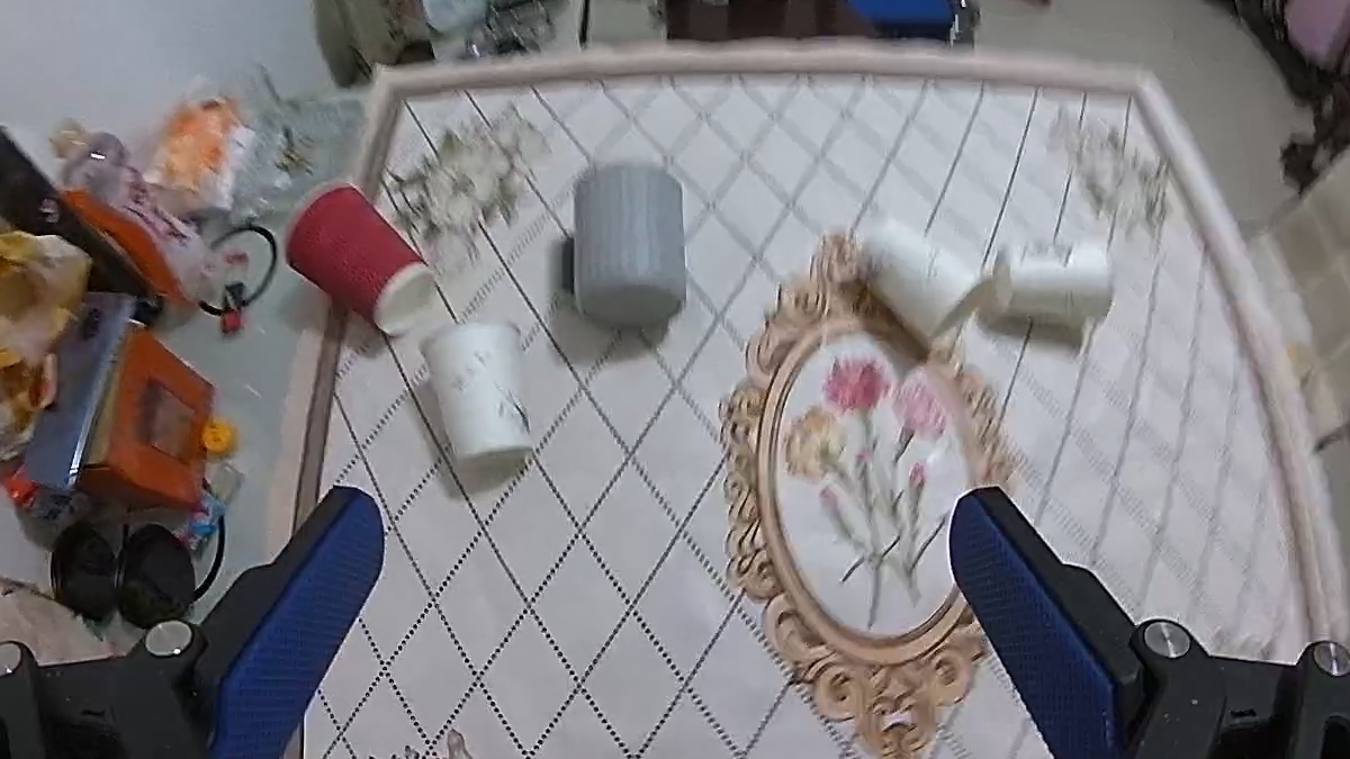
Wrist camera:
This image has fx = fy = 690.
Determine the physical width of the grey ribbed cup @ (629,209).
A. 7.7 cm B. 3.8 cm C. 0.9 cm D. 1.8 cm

A. 7.7 cm

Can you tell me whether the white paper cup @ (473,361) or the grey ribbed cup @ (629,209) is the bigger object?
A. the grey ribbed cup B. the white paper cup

A. the grey ribbed cup

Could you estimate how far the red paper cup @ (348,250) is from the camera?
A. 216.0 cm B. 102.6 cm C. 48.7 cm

C. 48.7 cm

